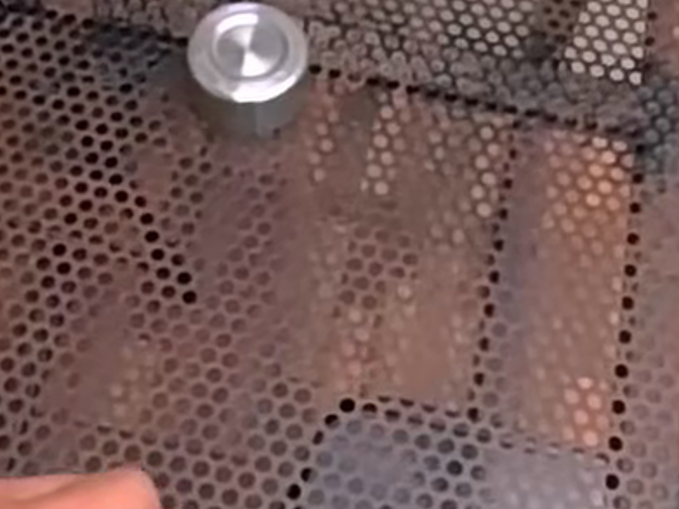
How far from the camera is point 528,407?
0.801 meters

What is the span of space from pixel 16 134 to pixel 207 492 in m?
0.283

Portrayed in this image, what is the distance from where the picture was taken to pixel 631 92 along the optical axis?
91.1 centimetres

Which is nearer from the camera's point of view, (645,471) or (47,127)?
(645,471)

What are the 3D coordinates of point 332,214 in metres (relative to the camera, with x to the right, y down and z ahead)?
(-0.005, -0.027, 0.845)

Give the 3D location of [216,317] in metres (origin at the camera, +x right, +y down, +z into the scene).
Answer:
(-0.079, 0.039, 0.809)

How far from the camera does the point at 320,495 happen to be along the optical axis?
2.491 ft

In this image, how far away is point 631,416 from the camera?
0.797 metres

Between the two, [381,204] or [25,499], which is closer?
[25,499]

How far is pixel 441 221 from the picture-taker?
33.62 inches

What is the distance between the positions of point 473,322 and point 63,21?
1.175 feet

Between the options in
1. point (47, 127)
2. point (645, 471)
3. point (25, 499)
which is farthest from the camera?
point (47, 127)

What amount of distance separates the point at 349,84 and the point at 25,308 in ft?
0.897

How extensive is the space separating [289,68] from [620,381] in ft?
0.953

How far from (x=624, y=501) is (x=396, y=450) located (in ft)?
0.442

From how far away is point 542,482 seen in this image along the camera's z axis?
0.778 meters

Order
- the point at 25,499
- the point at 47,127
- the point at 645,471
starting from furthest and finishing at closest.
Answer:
the point at 47,127 → the point at 645,471 → the point at 25,499

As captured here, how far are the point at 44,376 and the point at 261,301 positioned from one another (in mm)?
143

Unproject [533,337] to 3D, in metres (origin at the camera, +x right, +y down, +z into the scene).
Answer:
(0.122, 0.052, 0.828)

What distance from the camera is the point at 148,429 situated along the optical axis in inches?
30.34

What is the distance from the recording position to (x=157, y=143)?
86.1cm

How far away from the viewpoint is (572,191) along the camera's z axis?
875mm
